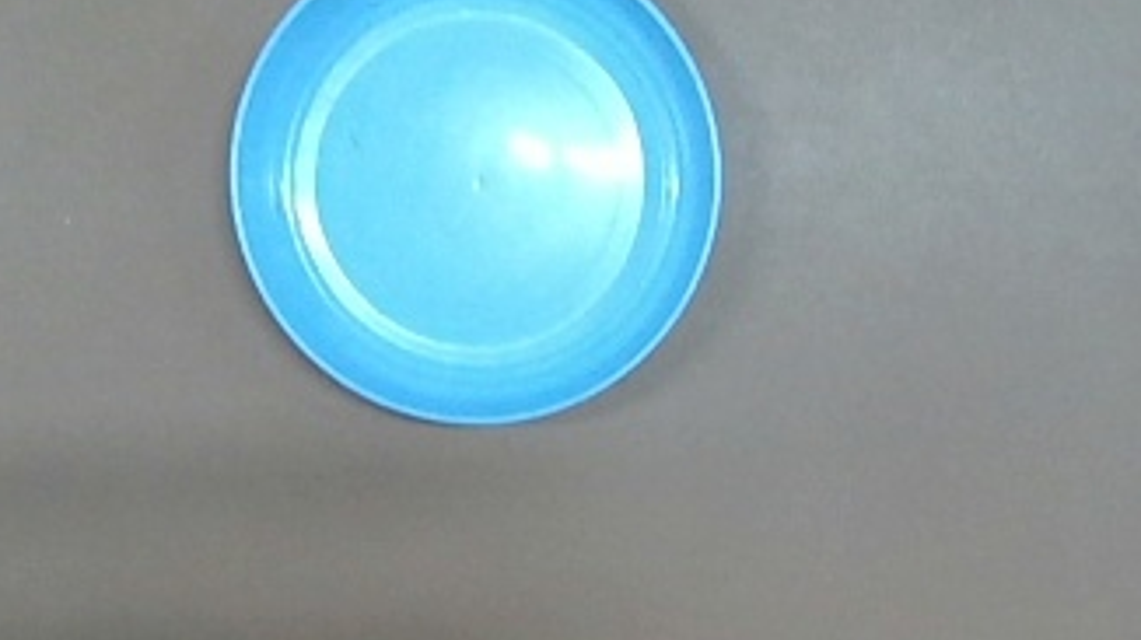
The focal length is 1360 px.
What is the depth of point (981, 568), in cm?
58.6
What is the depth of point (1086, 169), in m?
0.564
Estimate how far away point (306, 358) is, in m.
0.577
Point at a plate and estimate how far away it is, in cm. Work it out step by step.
Pixel: (481, 176)
Edges: (232, 174), (719, 174)
Size in the image = 719 − 232 = 487 px
Real size ≈ 19.6 cm
Distance from the camera = focal length × real size / size in the image = 1360 × 19.6 / 487 = 54.7 cm
